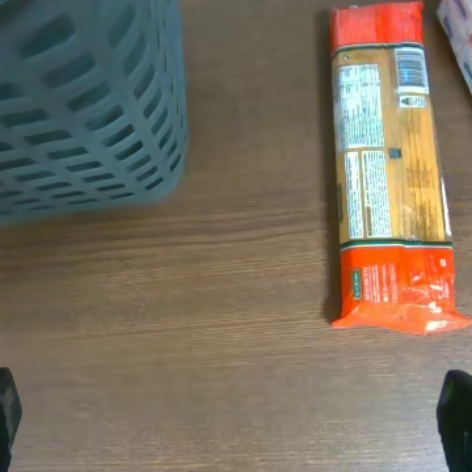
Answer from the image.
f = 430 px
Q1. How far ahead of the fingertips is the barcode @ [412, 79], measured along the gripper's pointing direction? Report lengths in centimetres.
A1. 32.1cm

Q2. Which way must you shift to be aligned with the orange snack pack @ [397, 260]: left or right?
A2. right

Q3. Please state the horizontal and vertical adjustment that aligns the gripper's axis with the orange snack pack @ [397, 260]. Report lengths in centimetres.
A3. right by 12.6cm and down by 8.0cm

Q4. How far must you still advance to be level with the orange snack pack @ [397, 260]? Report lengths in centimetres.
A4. 21.4cm

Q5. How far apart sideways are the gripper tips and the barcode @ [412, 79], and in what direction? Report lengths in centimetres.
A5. right by 15.7cm

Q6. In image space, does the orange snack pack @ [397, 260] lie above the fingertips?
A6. yes

